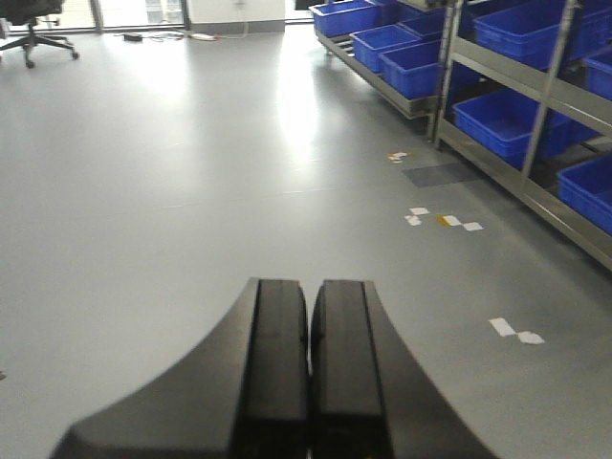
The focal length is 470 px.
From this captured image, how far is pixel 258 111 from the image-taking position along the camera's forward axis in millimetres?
2944

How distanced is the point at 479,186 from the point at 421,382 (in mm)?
2139

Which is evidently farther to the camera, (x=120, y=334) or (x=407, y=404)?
(x=120, y=334)

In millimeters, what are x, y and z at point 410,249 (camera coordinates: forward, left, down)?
(1710, -419, 147)

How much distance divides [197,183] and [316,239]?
0.68 metres

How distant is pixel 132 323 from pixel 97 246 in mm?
462

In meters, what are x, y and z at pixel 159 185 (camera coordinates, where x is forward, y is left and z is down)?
(2.131, 0.612, -0.106)

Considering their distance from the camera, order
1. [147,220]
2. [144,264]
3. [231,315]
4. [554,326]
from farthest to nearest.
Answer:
[147,220]
[144,264]
[554,326]
[231,315]

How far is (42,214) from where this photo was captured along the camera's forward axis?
1.91m

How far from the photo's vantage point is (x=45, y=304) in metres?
1.47

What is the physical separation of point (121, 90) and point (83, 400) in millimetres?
2522

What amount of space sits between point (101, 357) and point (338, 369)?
1.38 m

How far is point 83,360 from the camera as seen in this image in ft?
4.22

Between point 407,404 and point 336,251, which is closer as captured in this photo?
point 407,404

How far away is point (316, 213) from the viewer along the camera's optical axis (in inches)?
76.05

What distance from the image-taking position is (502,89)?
2.12 m

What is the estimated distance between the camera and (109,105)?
3.00 metres

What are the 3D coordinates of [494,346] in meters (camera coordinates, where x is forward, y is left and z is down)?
(1.301, -0.547, 0.379)

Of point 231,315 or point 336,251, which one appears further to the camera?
point 336,251

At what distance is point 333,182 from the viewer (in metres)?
2.16

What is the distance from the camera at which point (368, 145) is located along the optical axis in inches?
97.84

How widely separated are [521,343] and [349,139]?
1504mm

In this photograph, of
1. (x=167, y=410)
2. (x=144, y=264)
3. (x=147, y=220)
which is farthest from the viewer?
(x=147, y=220)
